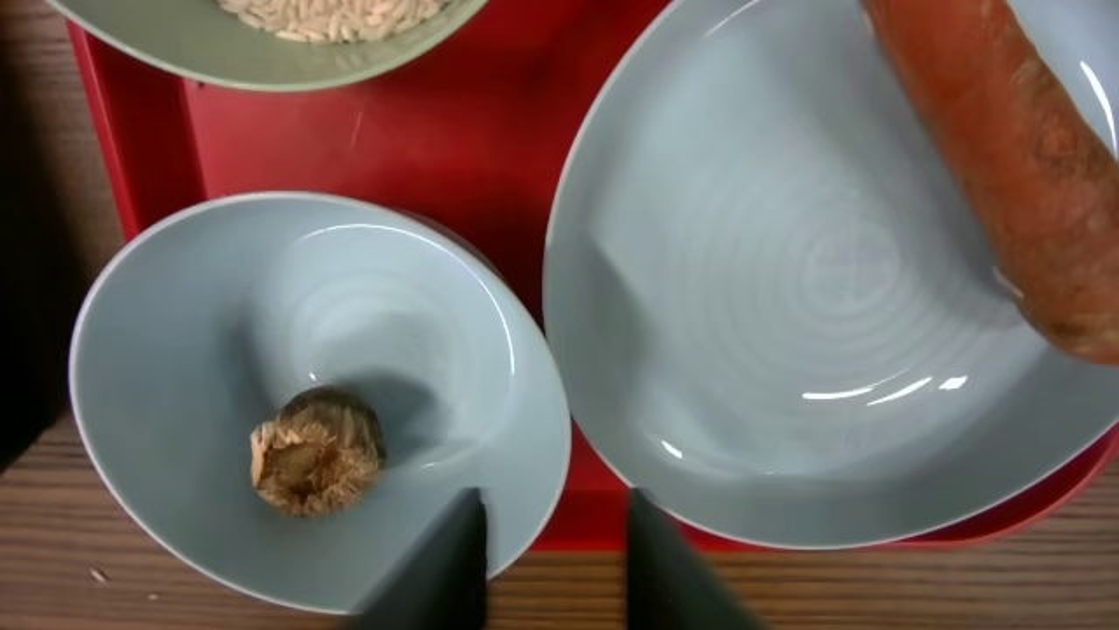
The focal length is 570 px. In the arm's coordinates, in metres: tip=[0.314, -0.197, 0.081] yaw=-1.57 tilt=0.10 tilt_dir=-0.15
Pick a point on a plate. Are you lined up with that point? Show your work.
Plate: pixel (822, 300)
Going straight down, the gripper lands at: (554, 347)
Offset right in the picture ≈ 0.082 m
Offset up in the picture ≈ 0.011 m
Picture right, in the arm's axes = (cos(yaw), sin(yaw)) = (cos(-1.57), sin(-1.57)) = (0.001, -1.000)
Picture up, in the arm's axes = (-sin(yaw), cos(yaw)) = (1.000, 0.001)
Move = offset right · picture right + offset up · picture up = 0.082 · (0.001, -1.000) + 0.011 · (1.000, 0.001) = (0.011, -0.082) m
New position = tip + move = (0.314, -0.197) + (0.011, -0.082) = (0.325, -0.279) m
Distance to move = √(0.011² + (-0.082)²) = 0.083 m
Lined up (within 0.02 m)? 0.083 ≥ 0.02, so no
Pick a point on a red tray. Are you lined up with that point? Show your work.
Red tray: pixel (507, 142)
Going straight down, the gripper lands at: (554, 347)
Offset right in the picture ≈ -0.013 m
Offset up in the picture ≈ 0.056 m
Picture right, in the arm's axes = (cos(yaw), sin(yaw)) = (cos(-1.57), sin(-1.57)) = (0.001, -1.000)
Picture up, in the arm's axes = (-sin(yaw), cos(yaw)) = (1.000, 0.001)
Move = offset right · picture right + offset up · picture up = -0.013 · (0.001, -1.000) + 0.056 · (1.000, 0.001) = (0.056, 0.013) m
New position = tip + move = (0.314, -0.197) + (0.056, 0.013) = (0.370, -0.184) m
Distance to move = √(0.056² + 0.013²) = 0.057 m
Lined up (within 0.02 m)? 0.057 ≥ 0.02, so no
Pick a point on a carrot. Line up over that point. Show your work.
Carrot: pixel (1004, 158)
Going straight down, the gripper lands at: (554, 347)
Offset right in the picture ≈ 0.101 m
Offset up in the picture ≈ 0.056 m
Picture right, in the arm's axes = (cos(yaw), sin(yaw)) = (cos(-1.57), sin(-1.57)) = (0.001, -1.000)
Picture up, in the arm's axes = (-sin(yaw), cos(yaw)) = (1.000, 0.001)
Move = offset right · picture right + offset up · picture up = 0.101 · (0.001, -1.000) + 0.056 · (1.000, 0.001) = (0.056, -0.101) m
New position = tip + move = (0.314, -0.197) + (0.056, -0.101) = (0.370, -0.298) m
Distance to move = √(0.056² + (-0.101)²) = 0.115 m
Lined up already (within 0.02 m)? 0.115 ≥ 0.02, so no
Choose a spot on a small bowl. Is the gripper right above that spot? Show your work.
Small bowl: pixel (175, 385)
Going straight down, the gripper lands at: (554, 347)
Offset right in the picture ≈ -0.099 m
Offset up in the picture ≈ -0.004 m
Picture right, in the arm's axes = (cos(yaw), sin(yaw)) = (cos(-1.57), sin(-1.57)) = (0.001, -1.000)
Picture up, in the arm's axes = (-sin(yaw), cos(yaw)) = (1.000, 0.001)
Move = offset right · picture right + offset up · picture up = -0.099 · (0.001, -1.000) + (-0.004) · (1.000, 0.001) = (-0.004, 0.099) m
New position = tip + move = (0.314, -0.197) + (-0.004, 0.099) = (0.310, -0.098) m
Distance to move = √((-0.004)² + 0.099²) = 0.099 m
Lined up (within 0.02 m)? 0.099 ≥ 0.02, so no
